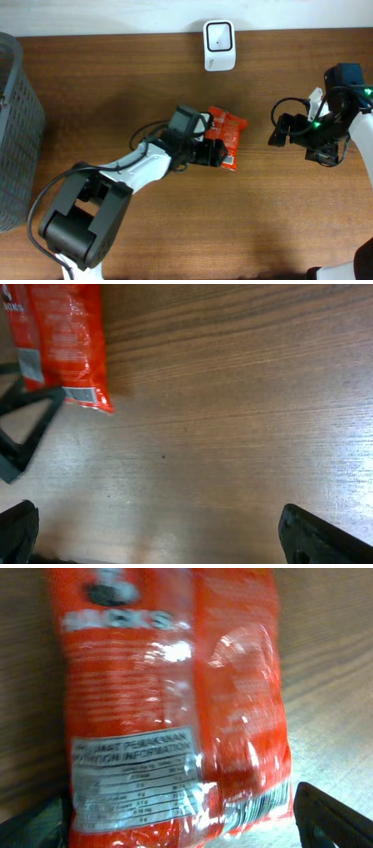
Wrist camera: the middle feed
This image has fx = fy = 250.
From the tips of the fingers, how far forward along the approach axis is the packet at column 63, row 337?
16.0 cm
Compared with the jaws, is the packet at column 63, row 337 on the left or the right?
Left
